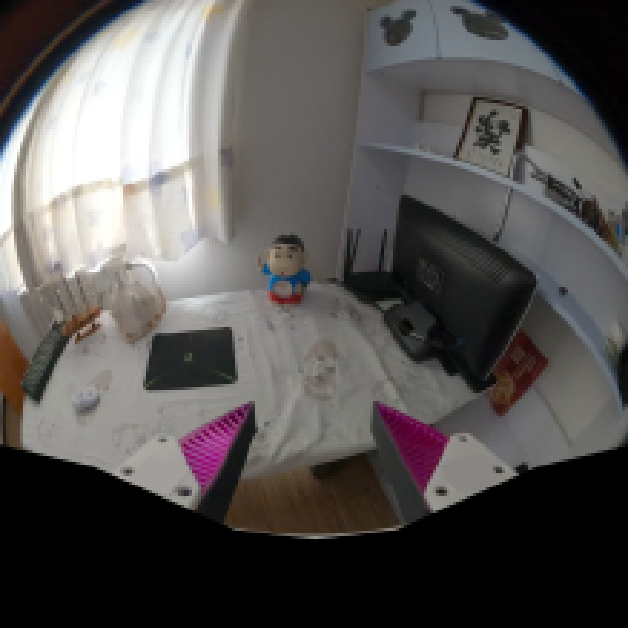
Which is farther out, the black mat at (190, 357) or the desk at (282, 422)? The black mat.
How far is the desk at (282, 422) away from the figurine at (285, 268)? 0.425 meters.
From this vantage point, how far off is the spot at pixel (331, 316)? 0.805 meters.
How far is the figurine at (285, 268) from where the picture was taken? 0.716 meters.
